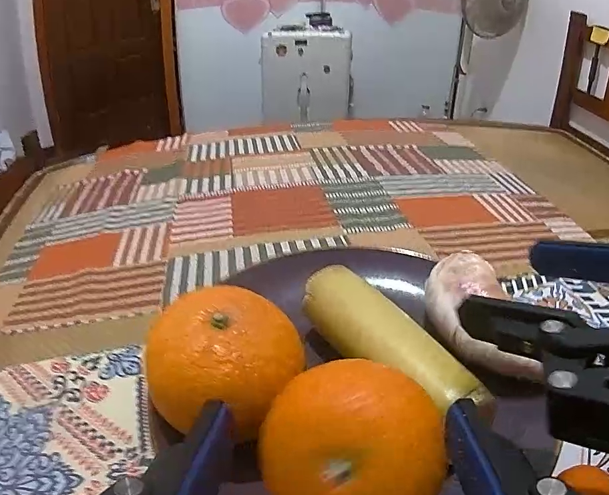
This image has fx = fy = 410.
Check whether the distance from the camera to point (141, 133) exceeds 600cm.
no
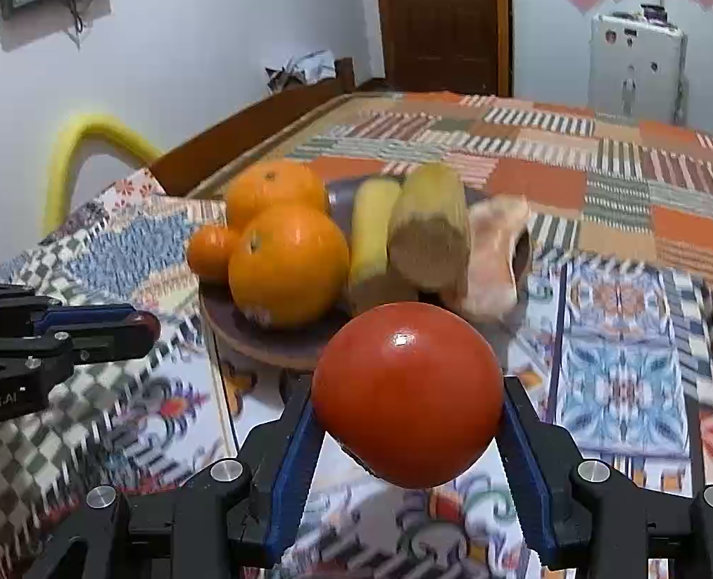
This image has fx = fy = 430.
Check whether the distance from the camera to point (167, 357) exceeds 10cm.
yes
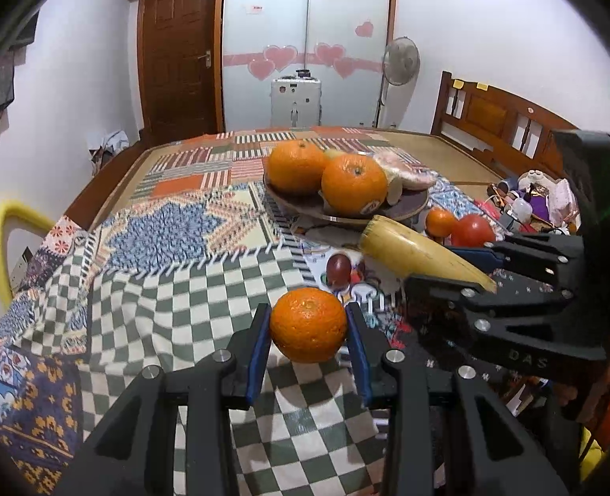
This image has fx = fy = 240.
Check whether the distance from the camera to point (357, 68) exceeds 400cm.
no
